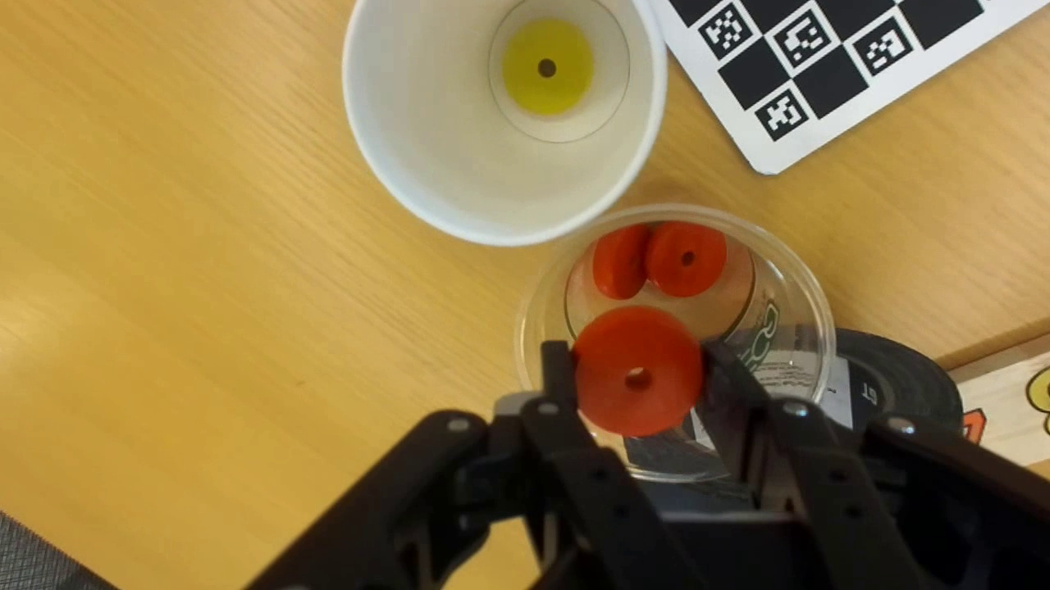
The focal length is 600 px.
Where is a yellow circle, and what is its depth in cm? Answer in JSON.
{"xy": [548, 58], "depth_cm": 24.8}
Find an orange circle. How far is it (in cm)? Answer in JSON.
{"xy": [636, 349], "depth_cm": 16.1}
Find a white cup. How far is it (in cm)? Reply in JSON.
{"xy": [504, 144], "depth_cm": 25.5}
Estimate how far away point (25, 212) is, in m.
0.359
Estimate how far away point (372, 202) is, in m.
0.306
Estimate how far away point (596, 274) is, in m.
0.270
